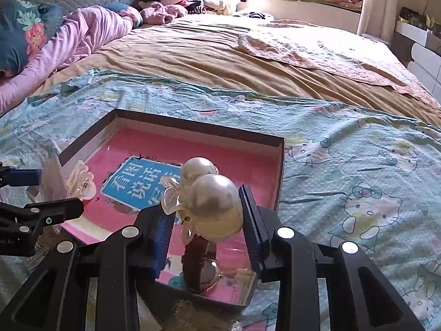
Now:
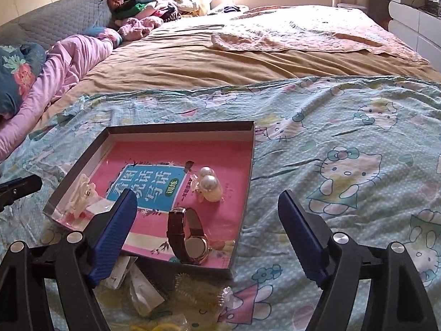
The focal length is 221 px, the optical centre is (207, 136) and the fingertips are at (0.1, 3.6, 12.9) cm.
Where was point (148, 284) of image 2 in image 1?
[143, 307]
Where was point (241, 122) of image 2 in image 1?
[267, 136]
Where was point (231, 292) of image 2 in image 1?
[240, 327]
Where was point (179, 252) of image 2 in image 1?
[186, 274]
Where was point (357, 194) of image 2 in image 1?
[377, 237]
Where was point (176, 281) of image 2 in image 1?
[176, 308]
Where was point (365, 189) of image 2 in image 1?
[384, 233]
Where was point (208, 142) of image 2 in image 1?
[227, 149]
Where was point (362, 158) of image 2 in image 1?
[384, 199]
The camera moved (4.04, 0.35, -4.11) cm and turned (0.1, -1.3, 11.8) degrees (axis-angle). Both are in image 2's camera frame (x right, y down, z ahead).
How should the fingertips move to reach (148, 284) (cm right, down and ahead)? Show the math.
Same point in image 1: (143, 307)
Lens distortion: too large to triangulate
Estimated depth ≈ 18.2 cm
Right of the camera ≈ -6.0 cm
Down from the camera ≈ 15.2 cm
From the fingertips = (right, down, depth) − fingertips = (-6.0, 15.2, 18.2) − (0.1, 3.6, 12.9) = (-6.1, 11.6, 5.3) cm
Is that point where the fingertips would close? no
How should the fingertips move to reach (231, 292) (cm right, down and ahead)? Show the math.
Same point in image 1: (240, 327)
Lens distortion: too large to triangulate
Estimated depth ≈ 17.0 cm
Right of the camera ≈ 2.2 cm
Down from the camera ≈ 14.8 cm
From the fingertips = (right, down, depth) − fingertips = (2.2, 14.8, 17.0) − (0.1, 3.6, 12.9) = (2.1, 11.2, 4.1) cm
Is that point where the fingertips would close? no
